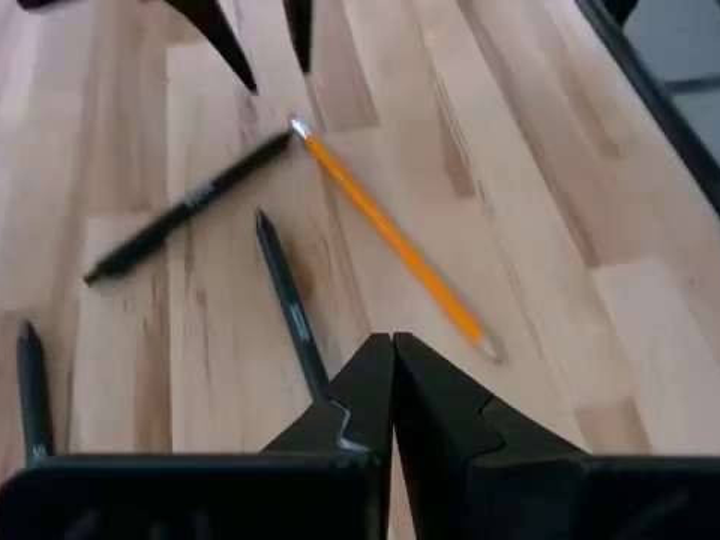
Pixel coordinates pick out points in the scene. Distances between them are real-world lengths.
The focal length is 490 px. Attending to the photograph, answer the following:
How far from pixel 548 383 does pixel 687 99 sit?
174.2cm

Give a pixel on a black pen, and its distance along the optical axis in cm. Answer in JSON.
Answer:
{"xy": [290, 300], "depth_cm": 23.9}

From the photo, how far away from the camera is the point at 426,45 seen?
350 millimetres

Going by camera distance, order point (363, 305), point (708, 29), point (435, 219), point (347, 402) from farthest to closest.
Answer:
point (708, 29), point (435, 219), point (363, 305), point (347, 402)

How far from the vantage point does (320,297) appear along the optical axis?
24.9 cm

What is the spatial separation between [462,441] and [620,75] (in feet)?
1.20

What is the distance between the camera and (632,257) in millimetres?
269

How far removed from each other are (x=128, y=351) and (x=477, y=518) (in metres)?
0.21

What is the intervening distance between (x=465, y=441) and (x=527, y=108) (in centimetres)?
30.8

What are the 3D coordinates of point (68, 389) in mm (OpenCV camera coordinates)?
(-134, 55, 220)

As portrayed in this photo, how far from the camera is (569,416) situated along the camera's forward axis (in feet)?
0.74

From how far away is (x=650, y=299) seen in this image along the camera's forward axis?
0.26m

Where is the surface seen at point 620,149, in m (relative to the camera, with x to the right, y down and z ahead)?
(0.165, -0.077, 0.309)

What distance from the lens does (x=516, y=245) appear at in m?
0.27

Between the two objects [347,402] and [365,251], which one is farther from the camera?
[365,251]

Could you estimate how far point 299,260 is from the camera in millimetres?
259

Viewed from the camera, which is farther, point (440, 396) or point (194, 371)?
point (194, 371)

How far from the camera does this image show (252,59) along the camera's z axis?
0.34 metres
